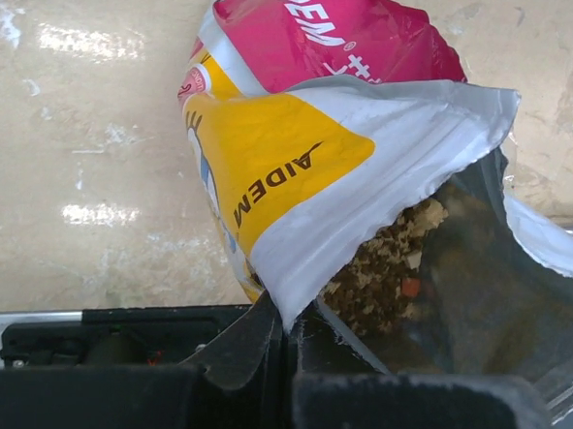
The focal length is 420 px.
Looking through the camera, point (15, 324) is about 41.6 cm away.
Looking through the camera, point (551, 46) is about 44.0 cm away.
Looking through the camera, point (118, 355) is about 39.7 cm away.
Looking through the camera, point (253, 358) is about 7.9 cm away.
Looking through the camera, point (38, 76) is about 35.6 cm away.
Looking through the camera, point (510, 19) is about 42.1 cm away.
